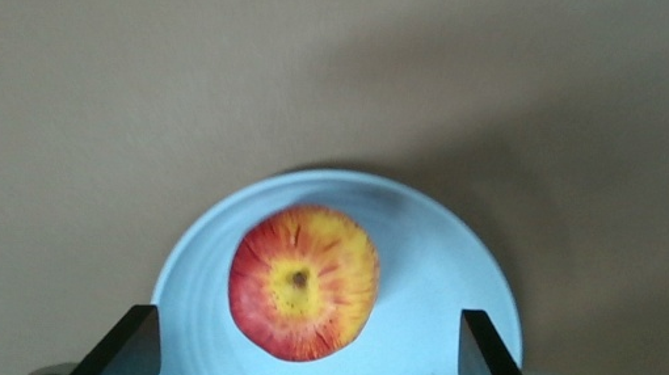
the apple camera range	227 mm
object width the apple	68 mm
